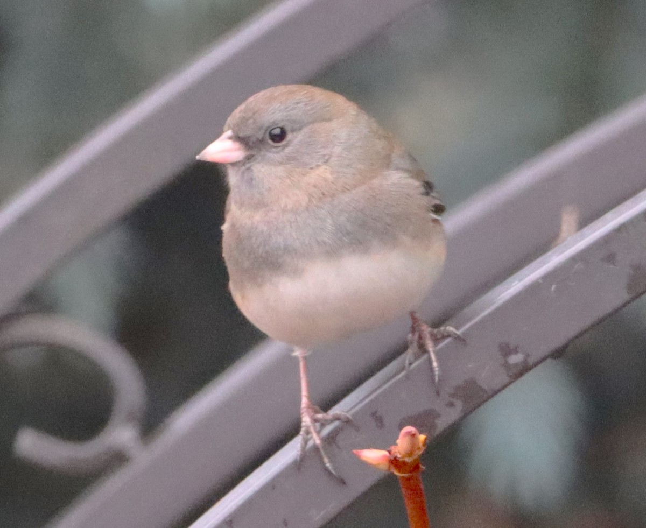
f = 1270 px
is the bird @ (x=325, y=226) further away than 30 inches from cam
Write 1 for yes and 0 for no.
0
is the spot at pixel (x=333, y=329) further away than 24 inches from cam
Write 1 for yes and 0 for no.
0
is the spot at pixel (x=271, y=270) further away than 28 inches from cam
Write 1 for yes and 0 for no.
0
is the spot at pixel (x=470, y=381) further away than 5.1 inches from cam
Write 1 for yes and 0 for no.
1
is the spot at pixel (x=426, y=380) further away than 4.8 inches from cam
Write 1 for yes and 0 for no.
1
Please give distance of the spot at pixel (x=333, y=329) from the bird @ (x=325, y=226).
Just about 1.0 inches.
